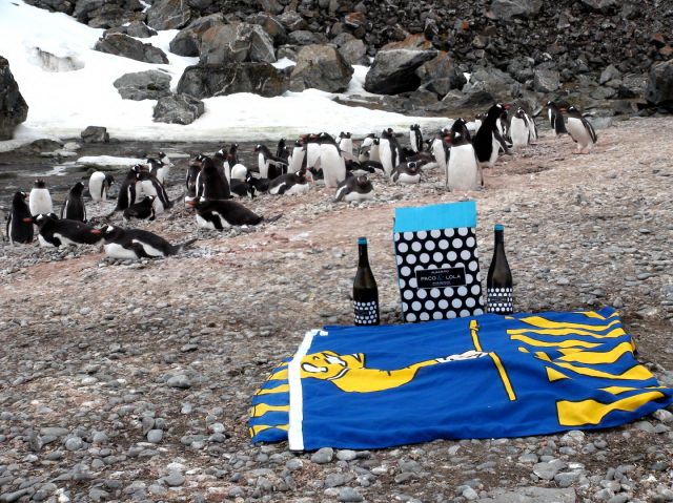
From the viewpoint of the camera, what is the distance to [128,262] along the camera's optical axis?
7.54m

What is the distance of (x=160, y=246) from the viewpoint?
760 cm

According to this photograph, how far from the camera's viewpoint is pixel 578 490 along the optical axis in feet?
9.98

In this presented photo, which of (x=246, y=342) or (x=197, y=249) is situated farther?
(x=197, y=249)

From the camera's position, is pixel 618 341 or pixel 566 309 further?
pixel 566 309

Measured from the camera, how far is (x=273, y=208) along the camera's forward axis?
33.2 feet

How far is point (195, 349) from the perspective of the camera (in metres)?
4.96

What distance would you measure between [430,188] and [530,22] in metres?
26.1

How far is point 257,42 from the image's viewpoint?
28312 mm

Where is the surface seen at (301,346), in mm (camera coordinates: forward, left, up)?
(4672, 197, -529)

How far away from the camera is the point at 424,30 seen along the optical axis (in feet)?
107

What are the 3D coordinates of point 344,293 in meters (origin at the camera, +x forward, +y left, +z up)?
(5.83, -0.06, -0.29)

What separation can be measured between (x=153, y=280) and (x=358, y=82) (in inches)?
872

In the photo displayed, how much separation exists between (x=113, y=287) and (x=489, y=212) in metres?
3.54

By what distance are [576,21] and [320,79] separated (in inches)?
517

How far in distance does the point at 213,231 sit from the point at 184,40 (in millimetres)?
22272

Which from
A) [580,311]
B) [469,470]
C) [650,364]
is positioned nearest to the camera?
[469,470]

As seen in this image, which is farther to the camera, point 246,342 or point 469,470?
point 246,342

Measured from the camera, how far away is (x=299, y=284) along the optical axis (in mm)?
6176

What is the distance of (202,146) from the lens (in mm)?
19938

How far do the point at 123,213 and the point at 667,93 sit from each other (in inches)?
564

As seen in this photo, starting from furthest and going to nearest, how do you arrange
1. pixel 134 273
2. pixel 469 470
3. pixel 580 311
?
1. pixel 134 273
2. pixel 580 311
3. pixel 469 470

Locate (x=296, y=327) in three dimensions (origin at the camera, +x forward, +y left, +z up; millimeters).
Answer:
(5270, 255, -478)
